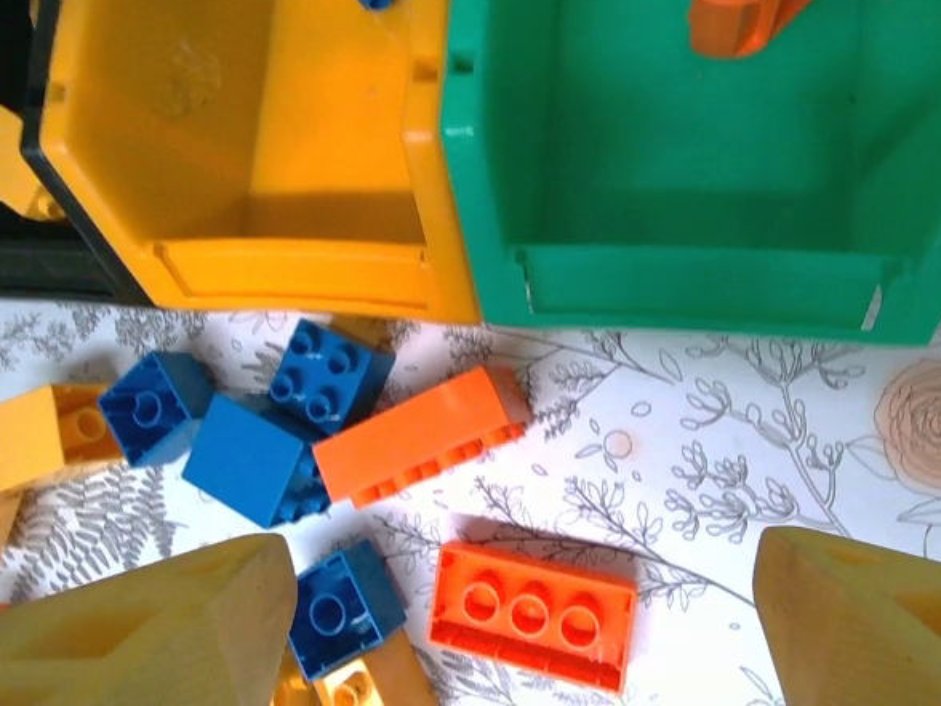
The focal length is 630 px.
- If a gradient fades the image to black at its bottom edge, which of the red-orange brick at (536, 594) or the longer orange brick at (420, 433) would be dimmed more?
= the red-orange brick
- If you read the image row by row starting at the bottom edge, which of the red-orange brick at (536, 594) or the longer orange brick at (420, 433) comes up first?
= the red-orange brick
